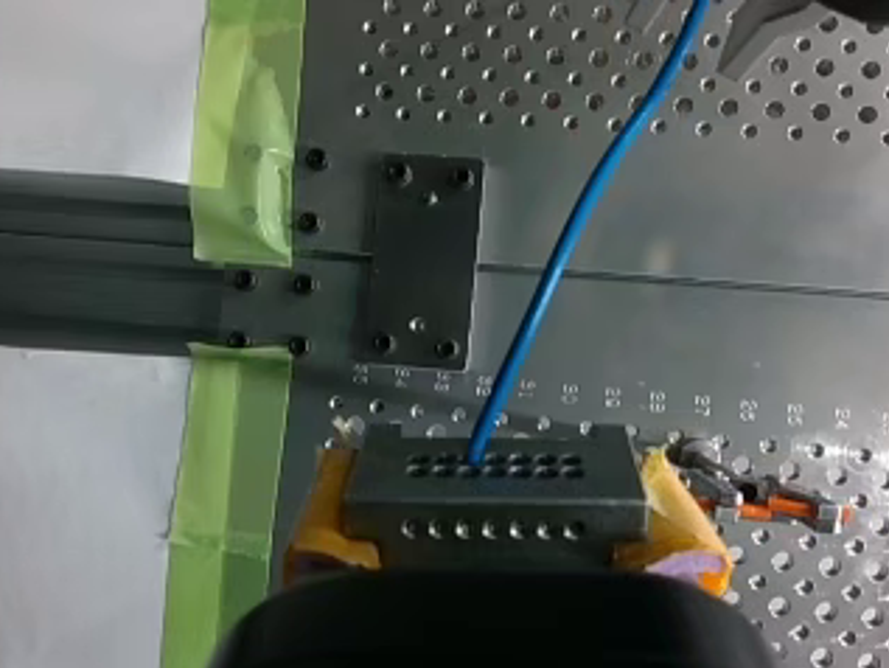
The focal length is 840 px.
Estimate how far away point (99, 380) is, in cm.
41.9
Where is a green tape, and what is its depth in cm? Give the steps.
Pixel: (225, 498)
Endpoints: (174, 505), (274, 516)
Apparent span = sqrt((274 - 174)**2 + (516 - 505)**2) = 101 px
Actual span ~ 5.0 cm
Depth = focal length * actual span / apparent span = 840 * 5.0 / 101 = 41.6 cm
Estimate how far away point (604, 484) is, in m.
0.117
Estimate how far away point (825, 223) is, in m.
0.379
